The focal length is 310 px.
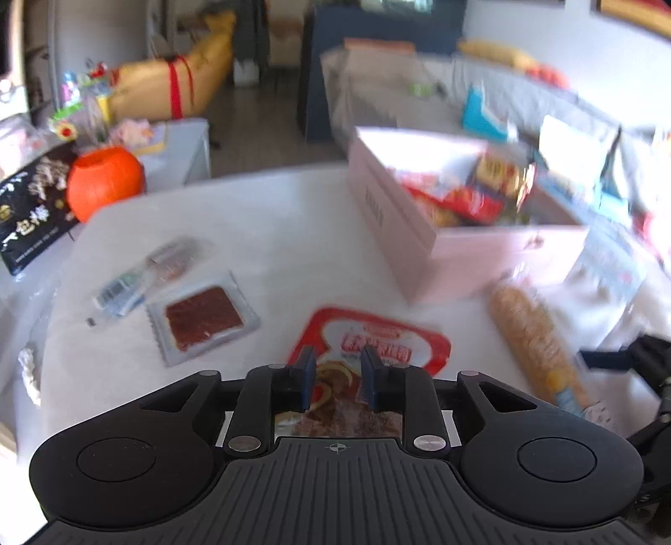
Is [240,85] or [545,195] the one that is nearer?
[545,195]

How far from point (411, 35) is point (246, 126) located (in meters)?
1.306

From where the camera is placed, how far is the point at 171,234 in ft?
0.889

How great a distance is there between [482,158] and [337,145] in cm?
161.6

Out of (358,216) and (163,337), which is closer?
(163,337)

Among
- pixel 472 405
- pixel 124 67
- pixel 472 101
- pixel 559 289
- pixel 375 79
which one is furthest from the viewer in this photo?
pixel 124 67

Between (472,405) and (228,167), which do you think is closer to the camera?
(472,405)

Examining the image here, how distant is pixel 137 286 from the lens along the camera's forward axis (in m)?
0.216

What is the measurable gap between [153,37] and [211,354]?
4471mm

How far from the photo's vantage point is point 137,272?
0.744 feet

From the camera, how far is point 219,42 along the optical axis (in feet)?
4.210

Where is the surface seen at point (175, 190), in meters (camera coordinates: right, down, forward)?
(-0.192, -0.103, 0.330)

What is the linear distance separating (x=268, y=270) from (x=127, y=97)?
1.586 metres

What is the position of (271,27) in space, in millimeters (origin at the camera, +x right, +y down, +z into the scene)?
(-595, -2277, 2143)

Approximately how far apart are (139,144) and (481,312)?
0.907 m

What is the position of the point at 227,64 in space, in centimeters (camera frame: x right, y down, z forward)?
(-61.1, -119.3, 138.9)

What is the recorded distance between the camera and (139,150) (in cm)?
68.9

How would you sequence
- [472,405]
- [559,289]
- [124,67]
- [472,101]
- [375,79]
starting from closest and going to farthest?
[472,405] < [559,289] < [472,101] < [375,79] < [124,67]

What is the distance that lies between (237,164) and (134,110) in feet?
2.196

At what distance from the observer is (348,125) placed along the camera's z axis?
1403 mm

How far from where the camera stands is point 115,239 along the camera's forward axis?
0.259 m

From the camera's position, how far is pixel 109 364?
16.7 cm

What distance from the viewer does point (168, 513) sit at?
0.037 m
